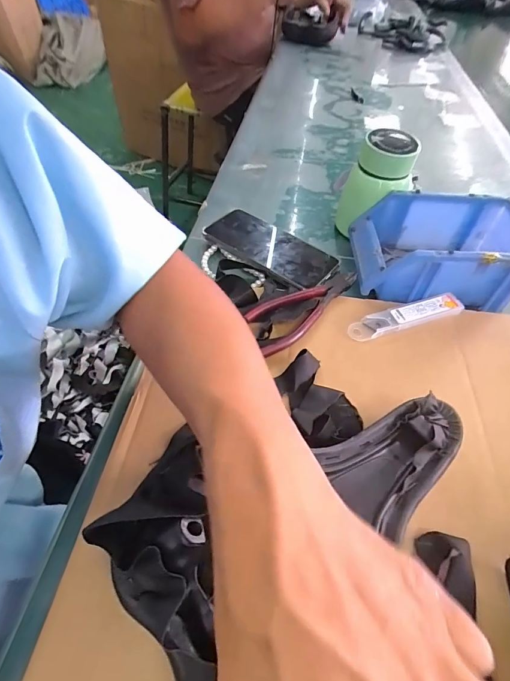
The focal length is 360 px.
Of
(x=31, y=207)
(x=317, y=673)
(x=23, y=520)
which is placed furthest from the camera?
(x=23, y=520)

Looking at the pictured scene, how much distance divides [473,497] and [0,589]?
42.0 centimetres

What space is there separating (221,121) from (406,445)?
5.196 ft

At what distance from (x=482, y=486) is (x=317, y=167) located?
1.780 feet

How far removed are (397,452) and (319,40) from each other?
1.437m

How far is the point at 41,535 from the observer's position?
1.164ft

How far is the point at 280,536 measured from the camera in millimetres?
119

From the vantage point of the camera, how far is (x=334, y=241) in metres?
0.484

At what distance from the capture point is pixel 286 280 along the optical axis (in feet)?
1.341

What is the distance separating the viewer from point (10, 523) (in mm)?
340

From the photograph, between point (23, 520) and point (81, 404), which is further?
point (81, 404)

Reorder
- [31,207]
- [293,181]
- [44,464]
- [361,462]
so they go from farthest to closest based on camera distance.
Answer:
[293,181], [44,464], [361,462], [31,207]

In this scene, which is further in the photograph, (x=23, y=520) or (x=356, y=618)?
(x=23, y=520)

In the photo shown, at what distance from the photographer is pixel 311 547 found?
4.76 inches

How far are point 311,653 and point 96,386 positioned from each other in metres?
1.097

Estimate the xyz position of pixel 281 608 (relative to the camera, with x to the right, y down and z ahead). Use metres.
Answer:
(0.008, 0.083, 0.112)

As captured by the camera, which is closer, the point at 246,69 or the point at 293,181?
the point at 293,181

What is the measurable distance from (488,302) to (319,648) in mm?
390

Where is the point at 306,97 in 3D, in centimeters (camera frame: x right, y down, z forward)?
(12.4, -58.6, 86.2)

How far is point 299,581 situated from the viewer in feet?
0.377

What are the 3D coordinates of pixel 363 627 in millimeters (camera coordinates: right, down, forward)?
(35, 92, 116)

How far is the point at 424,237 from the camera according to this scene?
45.9 centimetres

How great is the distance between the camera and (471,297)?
39.1cm
